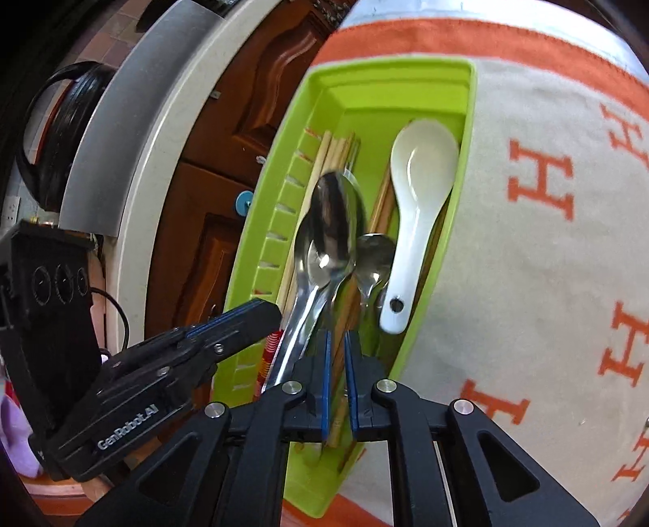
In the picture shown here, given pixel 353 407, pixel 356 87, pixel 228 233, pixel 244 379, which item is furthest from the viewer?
pixel 228 233

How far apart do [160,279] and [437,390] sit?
30.8cm

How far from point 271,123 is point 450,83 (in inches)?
11.34

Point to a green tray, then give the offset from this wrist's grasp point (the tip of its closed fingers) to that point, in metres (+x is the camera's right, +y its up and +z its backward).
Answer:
[466, 133], offset (0.057, 0.101, 0.044)

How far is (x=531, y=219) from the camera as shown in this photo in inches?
4.15

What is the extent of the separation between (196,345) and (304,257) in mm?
75

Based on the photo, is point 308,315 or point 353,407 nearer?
point 353,407

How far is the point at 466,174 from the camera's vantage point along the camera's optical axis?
12.6 centimetres

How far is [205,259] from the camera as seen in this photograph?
30.8 centimetres

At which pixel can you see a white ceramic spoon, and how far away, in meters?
(418, 194), 0.126 meters

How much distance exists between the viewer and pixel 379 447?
14.1cm

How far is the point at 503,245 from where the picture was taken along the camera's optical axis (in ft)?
0.376

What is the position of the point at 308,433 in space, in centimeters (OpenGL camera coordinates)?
(-0.9, -4.9, -6.7)

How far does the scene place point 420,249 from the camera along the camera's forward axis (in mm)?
121

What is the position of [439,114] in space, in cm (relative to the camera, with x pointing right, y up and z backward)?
(7.0, 11.1, -13.1)

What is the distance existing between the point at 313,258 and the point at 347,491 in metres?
0.187

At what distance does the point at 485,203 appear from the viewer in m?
0.120

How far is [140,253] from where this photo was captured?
202 mm

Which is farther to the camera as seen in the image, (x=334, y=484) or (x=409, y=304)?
(x=334, y=484)
